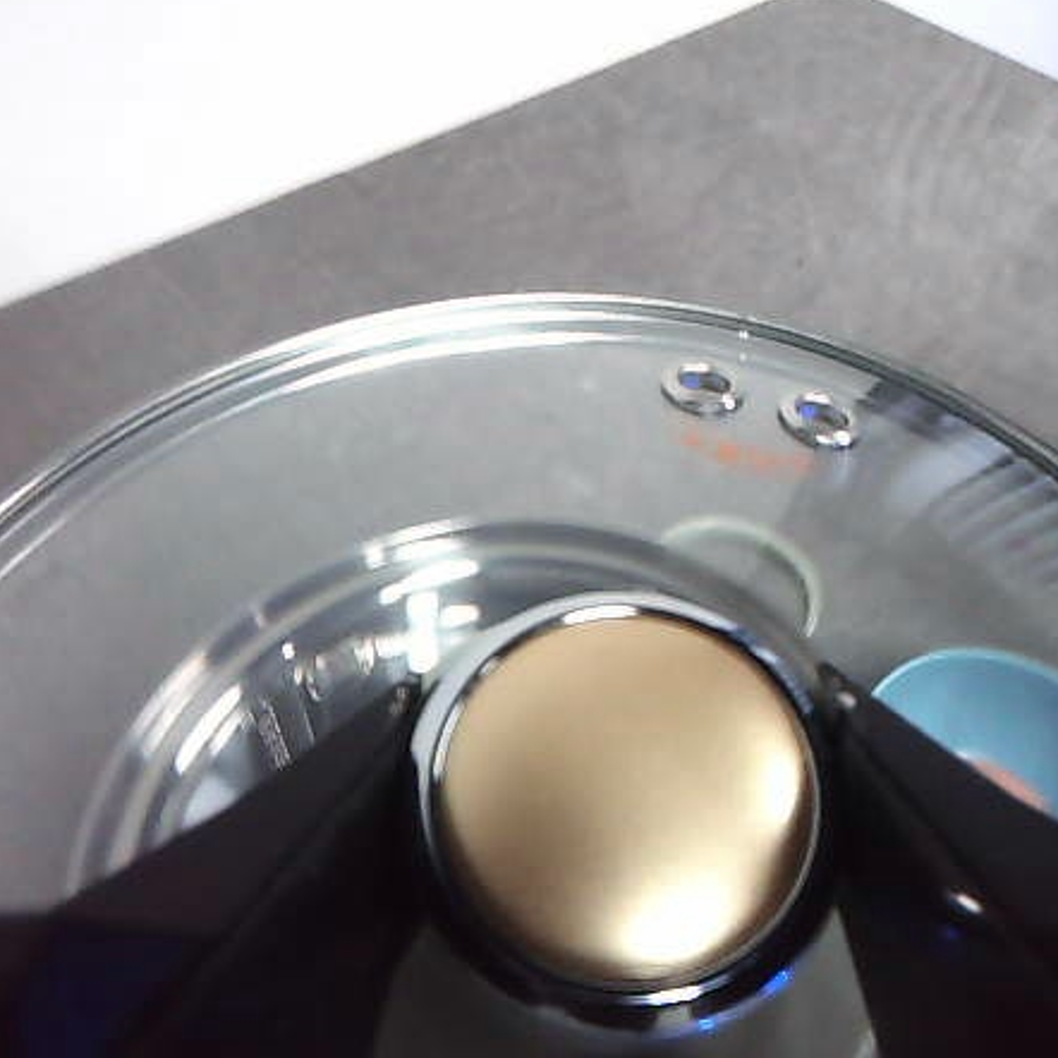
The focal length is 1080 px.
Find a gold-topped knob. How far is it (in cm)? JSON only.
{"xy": [628, 783], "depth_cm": 10.1}
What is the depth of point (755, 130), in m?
0.848
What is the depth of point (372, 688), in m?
0.178
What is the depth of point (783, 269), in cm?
72.8
